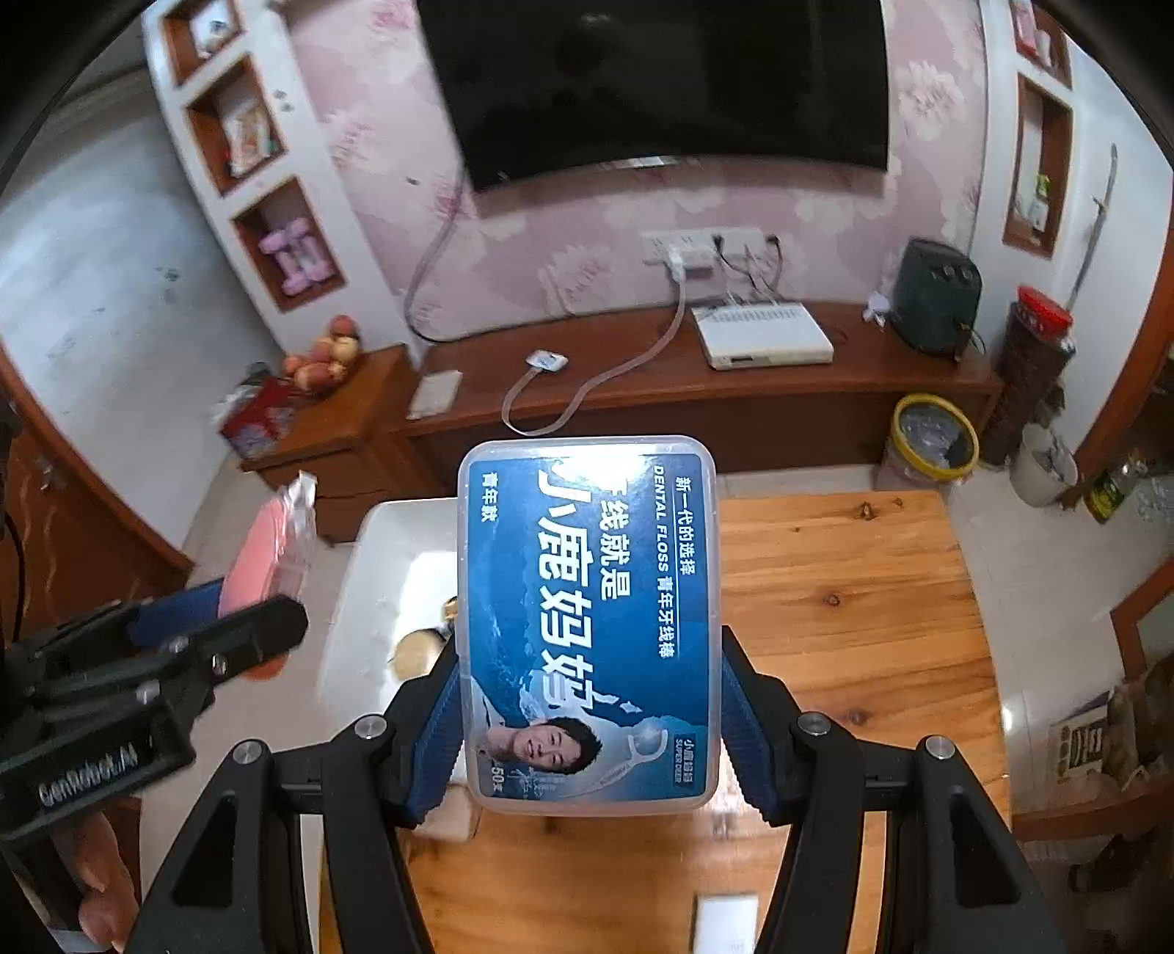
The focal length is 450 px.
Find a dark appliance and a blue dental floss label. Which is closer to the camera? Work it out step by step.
Dark appliance: pixel (939, 282), depth ≈ 74.5 cm
Blue dental floss label: pixel (588, 621), depth ≈ 7.9 cm
Comparison: 7.9 < 74.5
Closer: blue dental floss label
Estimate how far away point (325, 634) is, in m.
1.147
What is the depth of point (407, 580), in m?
0.438
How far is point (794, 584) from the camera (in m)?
0.374
